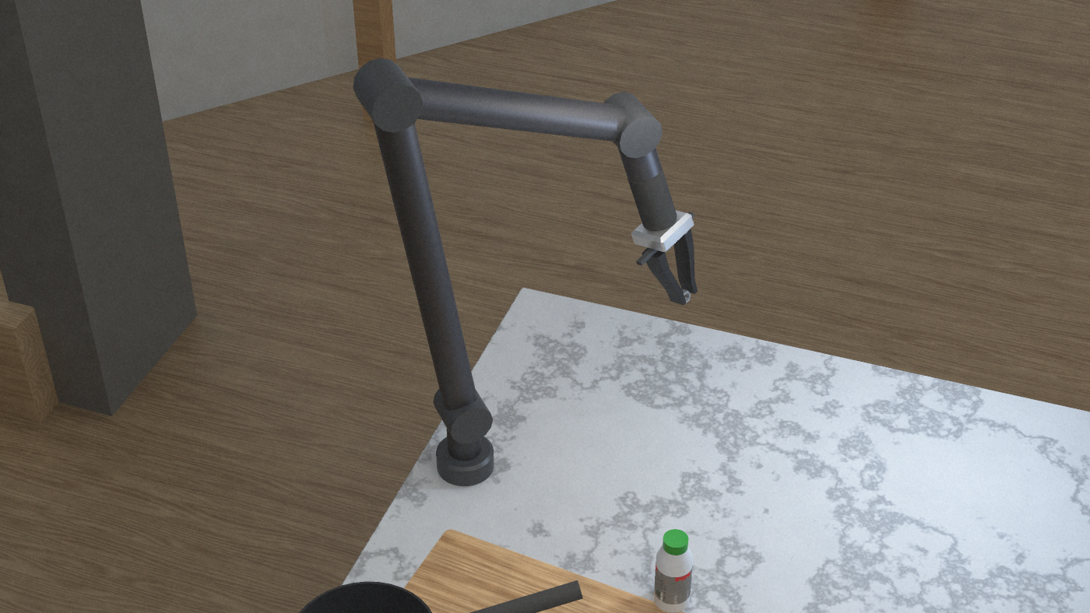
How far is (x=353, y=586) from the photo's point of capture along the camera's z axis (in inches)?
73.30

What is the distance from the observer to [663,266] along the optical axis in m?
2.063

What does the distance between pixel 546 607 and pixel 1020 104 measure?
283.6cm

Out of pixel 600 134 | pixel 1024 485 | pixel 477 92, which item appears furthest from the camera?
pixel 1024 485

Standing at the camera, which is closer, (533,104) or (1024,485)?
(533,104)

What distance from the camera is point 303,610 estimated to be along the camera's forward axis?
6.004ft

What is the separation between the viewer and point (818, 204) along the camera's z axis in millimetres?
3860

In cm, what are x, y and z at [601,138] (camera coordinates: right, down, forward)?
(6.8, -20.2, 193.9)

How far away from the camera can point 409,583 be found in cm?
198.7

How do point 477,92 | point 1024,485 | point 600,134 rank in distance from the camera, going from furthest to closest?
point 1024,485, point 600,134, point 477,92

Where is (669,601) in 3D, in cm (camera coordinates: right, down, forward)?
(15.0, 35.5, 193.5)

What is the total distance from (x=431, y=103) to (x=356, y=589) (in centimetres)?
56.8

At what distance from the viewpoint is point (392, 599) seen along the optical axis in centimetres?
187.1

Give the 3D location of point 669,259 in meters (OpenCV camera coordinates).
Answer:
(0.287, -0.108, 3.693)

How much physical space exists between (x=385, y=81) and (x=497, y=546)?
0.638 m

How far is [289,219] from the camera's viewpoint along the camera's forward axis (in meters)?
3.823

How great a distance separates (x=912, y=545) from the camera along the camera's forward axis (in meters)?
2.032

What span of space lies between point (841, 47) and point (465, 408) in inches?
106.78

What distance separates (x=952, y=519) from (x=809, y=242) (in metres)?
1.730

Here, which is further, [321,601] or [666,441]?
[666,441]

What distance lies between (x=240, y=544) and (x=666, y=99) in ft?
5.959

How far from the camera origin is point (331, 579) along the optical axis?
2938mm

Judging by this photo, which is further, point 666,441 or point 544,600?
point 666,441
